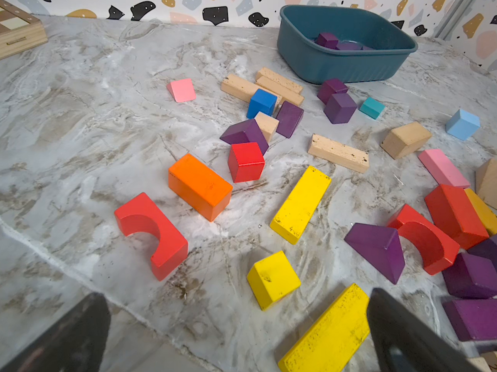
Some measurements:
The distance between the lens and the yellow bar at pixel (292, 217) is 24.6 cm.
The estimated width of the purple brick at pixel (374, 241) is 3.7 cm.
The physical width of the yellow bar at pixel (292, 217) comes out to 2.8 cm.
Measured across, the yellow cube at pixel (274, 281) comes to 3.5 cm.
The distance between the lens and the natural-wood block at pixel (495, 172) is 34.5 cm.
From the viewpoint of this photo, the purple brick at pixel (374, 241) is 23.9 cm away.
